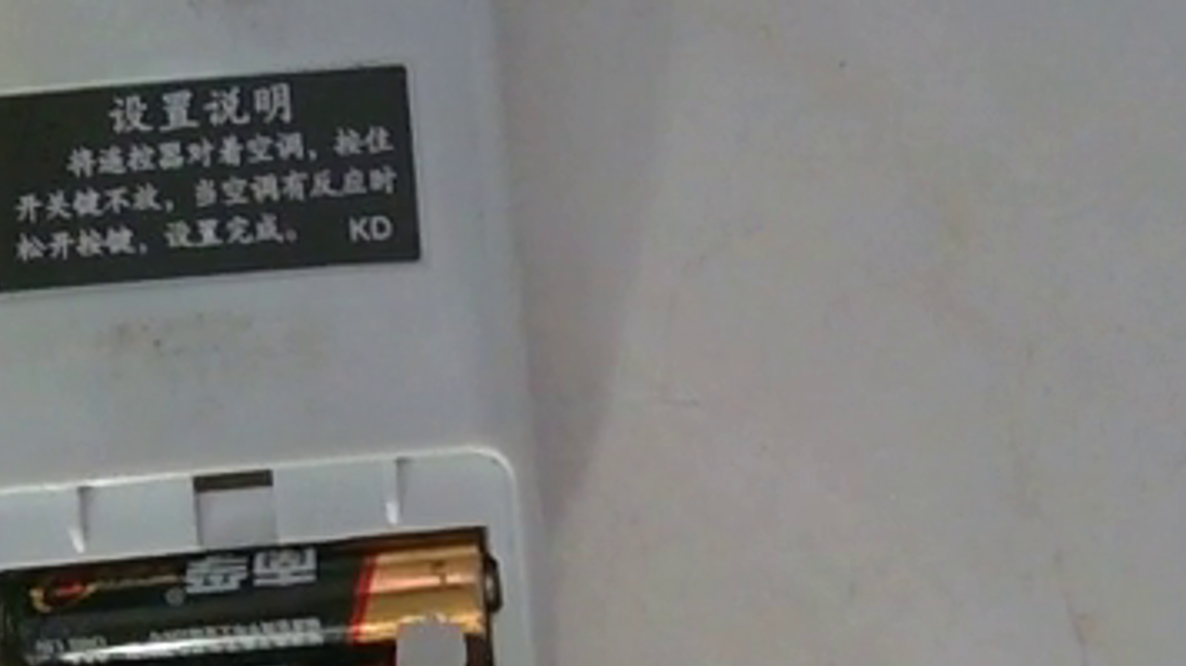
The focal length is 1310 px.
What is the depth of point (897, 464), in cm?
13.5
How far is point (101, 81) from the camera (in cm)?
11.1
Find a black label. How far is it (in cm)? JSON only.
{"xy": [214, 174], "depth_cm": 11.2}
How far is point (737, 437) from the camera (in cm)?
13.4
